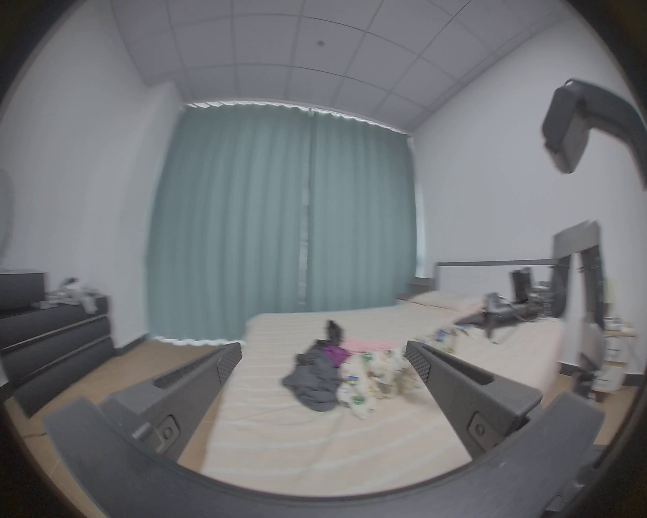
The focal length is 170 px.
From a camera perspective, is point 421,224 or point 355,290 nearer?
point 355,290

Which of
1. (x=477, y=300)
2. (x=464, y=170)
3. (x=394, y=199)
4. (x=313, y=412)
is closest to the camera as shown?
(x=313, y=412)

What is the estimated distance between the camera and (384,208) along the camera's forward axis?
2.068 metres

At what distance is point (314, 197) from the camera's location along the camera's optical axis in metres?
1.829

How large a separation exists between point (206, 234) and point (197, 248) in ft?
0.558

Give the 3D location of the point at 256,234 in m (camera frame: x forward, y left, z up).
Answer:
(1.674, 0.652, 0.238)

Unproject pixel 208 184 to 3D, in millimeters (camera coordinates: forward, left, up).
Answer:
(1548, 1183, 771)

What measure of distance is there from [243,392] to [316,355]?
0.944 ft

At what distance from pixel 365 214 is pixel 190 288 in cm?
205.8

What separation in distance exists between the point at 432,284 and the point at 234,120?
3.137 m

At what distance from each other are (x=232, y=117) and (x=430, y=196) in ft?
8.791

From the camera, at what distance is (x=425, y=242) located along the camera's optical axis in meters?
2.107

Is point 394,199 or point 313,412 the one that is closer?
point 313,412

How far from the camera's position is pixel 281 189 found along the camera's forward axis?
1741mm

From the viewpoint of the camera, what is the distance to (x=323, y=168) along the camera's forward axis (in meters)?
1.866

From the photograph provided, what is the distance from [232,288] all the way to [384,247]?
1.771 metres

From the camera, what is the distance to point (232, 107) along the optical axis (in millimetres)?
1607

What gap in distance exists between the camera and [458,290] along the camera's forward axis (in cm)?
156.1

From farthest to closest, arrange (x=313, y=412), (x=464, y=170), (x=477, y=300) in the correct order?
(x=464, y=170), (x=477, y=300), (x=313, y=412)

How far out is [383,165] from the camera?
208.9 cm

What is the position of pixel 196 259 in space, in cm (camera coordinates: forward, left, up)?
(151.8, 125.2, -0.3)

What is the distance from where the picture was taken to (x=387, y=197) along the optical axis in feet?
6.837
